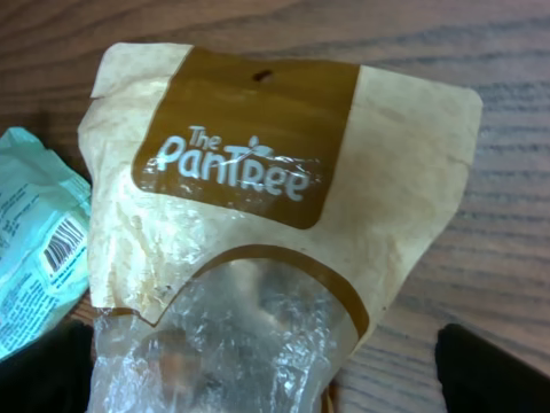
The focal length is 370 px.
| nearest fingertip candidate the soft green packet at x=0, y=282 vs the barcode label at x=67, y=239 | The barcode label |
